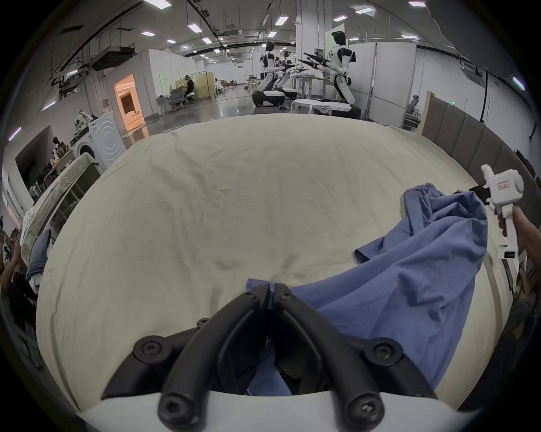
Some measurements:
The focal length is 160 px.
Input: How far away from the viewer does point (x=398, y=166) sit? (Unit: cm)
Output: 34.5
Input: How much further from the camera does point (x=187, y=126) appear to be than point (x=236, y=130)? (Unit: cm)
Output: 14.5
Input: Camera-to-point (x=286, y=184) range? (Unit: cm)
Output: 28.3
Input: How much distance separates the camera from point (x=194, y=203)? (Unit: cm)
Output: 25.7
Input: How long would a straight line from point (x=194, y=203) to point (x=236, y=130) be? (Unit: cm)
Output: 39.5
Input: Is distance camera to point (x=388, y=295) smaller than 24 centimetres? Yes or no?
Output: Yes
